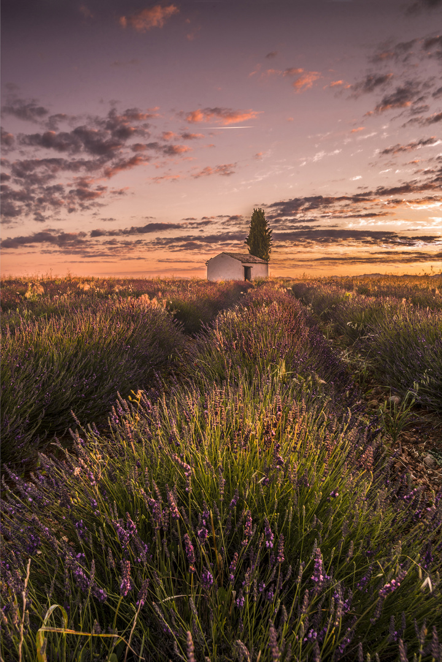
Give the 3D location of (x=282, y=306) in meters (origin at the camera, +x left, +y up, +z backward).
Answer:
(-1.34, 0.54, -7.23)

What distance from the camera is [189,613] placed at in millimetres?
1112

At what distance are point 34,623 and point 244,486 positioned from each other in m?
0.88

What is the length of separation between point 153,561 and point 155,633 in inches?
9.0

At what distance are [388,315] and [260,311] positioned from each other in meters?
2.42

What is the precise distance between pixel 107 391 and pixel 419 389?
11.8 feet

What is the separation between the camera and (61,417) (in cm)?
334

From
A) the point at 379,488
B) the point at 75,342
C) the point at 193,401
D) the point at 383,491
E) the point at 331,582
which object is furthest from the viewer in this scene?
the point at 75,342

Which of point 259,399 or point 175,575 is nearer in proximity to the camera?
point 175,575

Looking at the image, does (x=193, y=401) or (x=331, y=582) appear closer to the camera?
(x=331, y=582)

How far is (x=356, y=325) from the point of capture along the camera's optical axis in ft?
22.9

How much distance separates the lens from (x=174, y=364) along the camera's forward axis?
6.25 m

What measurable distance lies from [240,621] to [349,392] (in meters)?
3.12

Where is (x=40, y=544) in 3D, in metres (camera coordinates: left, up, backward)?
(0.71, -0.85, -1.31)

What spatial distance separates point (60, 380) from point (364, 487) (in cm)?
299

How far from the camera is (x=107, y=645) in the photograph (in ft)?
3.28

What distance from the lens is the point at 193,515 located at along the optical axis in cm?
150

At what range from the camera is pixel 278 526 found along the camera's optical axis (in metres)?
1.42

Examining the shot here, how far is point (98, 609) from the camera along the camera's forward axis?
120 centimetres

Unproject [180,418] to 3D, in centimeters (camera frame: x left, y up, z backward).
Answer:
(26, -58, -216)

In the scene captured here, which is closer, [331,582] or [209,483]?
[331,582]

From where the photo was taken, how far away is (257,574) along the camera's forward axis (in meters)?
1.07

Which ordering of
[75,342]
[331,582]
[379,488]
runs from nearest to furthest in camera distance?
[331,582] → [379,488] → [75,342]
